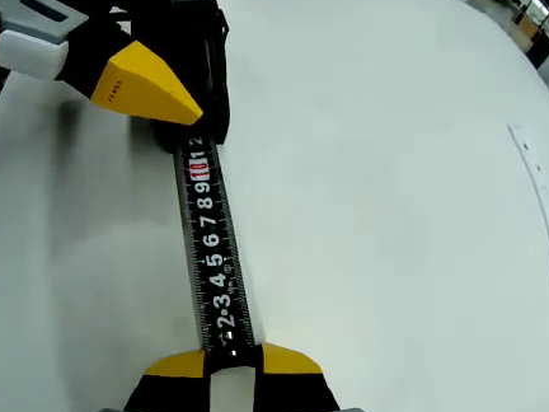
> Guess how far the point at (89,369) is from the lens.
10.1 centimetres
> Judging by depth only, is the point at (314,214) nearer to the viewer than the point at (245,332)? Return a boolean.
False
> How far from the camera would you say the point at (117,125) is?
15.3 centimetres
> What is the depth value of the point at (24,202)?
12.4 centimetres
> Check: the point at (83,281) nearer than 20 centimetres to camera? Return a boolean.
True
